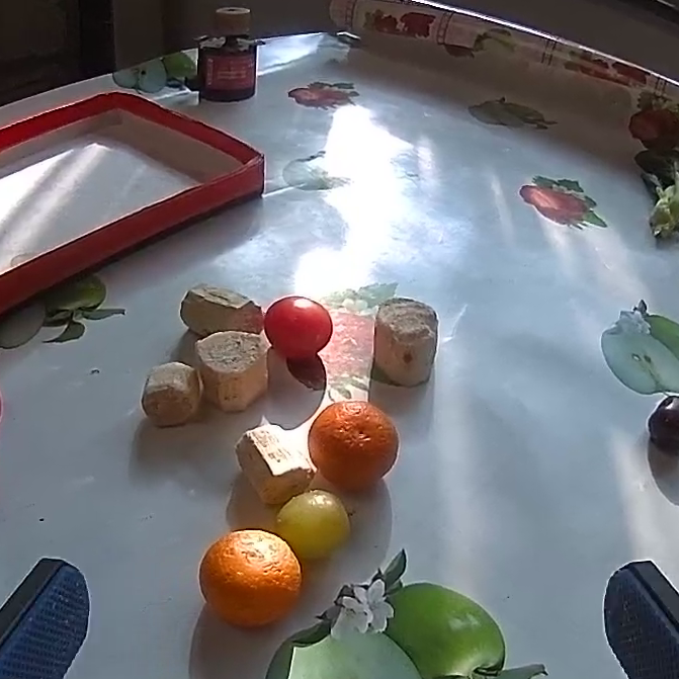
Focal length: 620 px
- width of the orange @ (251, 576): 3 cm
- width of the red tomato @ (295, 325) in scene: 3 cm
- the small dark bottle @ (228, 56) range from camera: 53 cm
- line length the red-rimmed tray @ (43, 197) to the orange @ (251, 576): 34 cm
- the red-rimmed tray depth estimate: 40 cm
